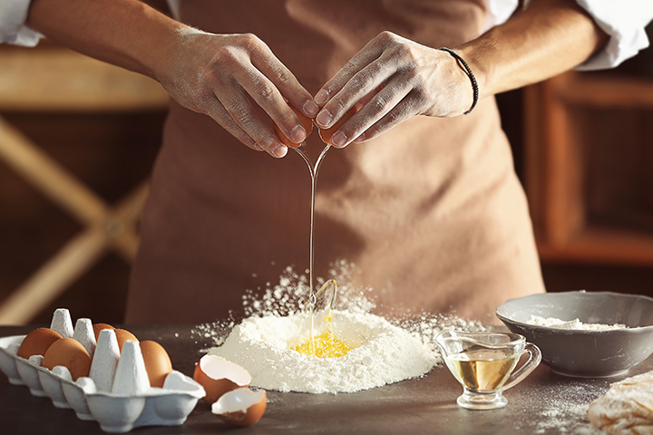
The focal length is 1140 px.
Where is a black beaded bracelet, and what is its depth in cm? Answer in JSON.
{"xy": [468, 73], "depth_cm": 109.2}
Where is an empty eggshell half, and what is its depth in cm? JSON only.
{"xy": [219, 376], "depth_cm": 90.0}
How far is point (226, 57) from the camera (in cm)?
100.7
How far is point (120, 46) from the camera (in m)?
1.134
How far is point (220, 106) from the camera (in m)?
1.039
